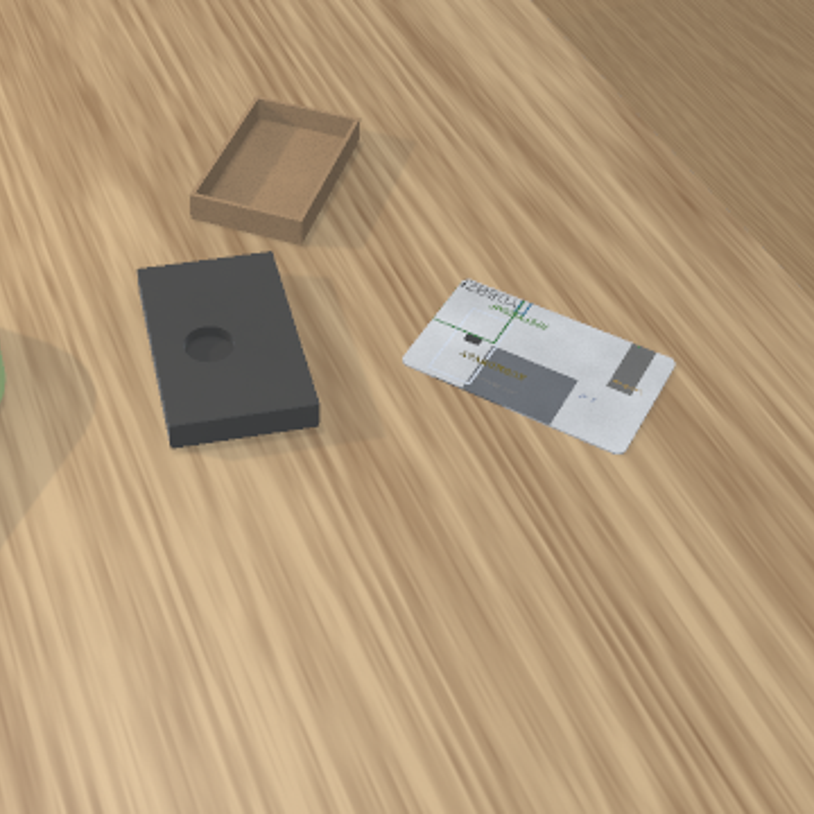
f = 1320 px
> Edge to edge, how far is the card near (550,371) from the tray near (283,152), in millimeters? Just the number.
64
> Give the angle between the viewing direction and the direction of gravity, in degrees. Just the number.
43
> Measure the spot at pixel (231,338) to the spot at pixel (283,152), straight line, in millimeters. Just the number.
124
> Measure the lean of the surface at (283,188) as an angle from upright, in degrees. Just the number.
90
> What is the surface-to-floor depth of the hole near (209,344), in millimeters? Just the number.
5
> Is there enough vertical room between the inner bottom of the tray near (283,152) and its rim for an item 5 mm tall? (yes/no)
Yes
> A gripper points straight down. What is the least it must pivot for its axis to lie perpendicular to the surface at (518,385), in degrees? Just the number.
0
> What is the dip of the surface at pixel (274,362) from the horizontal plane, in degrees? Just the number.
0
